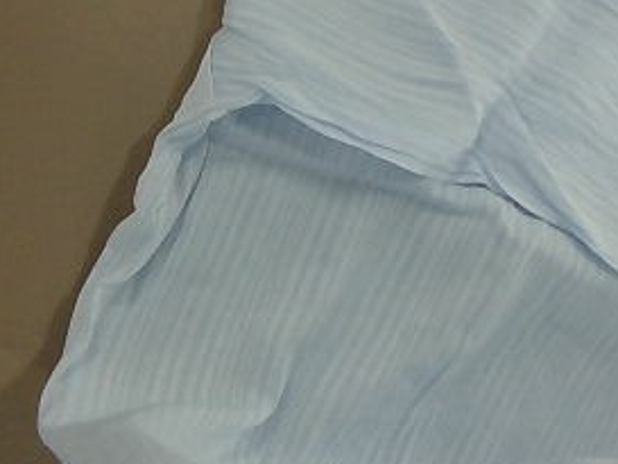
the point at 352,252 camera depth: 41 cm.
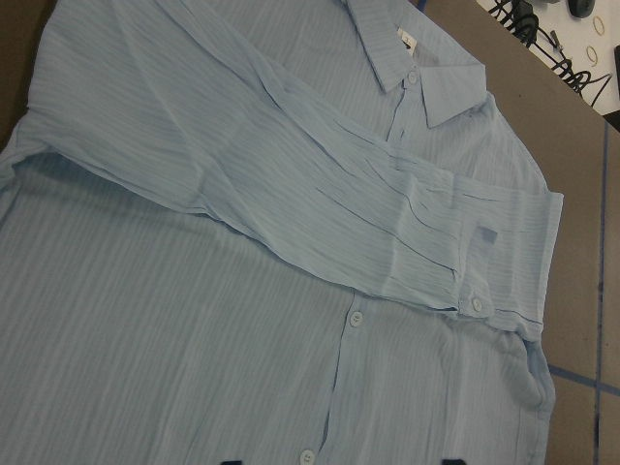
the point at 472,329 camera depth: 45 cm.
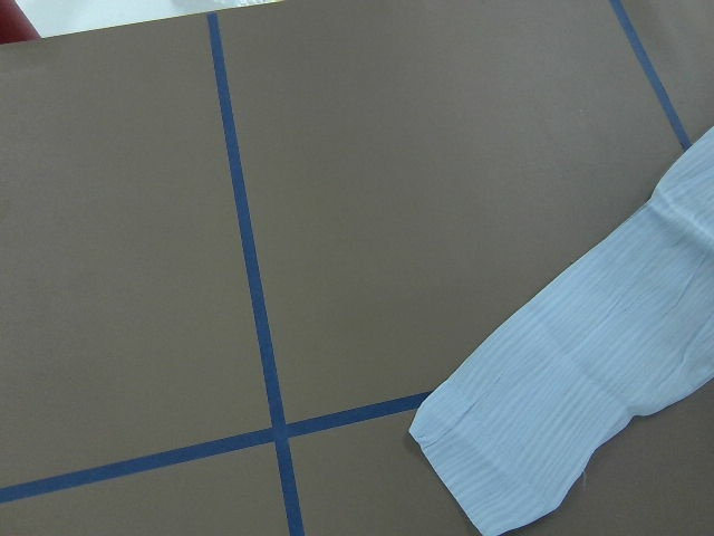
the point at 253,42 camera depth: 49 cm.
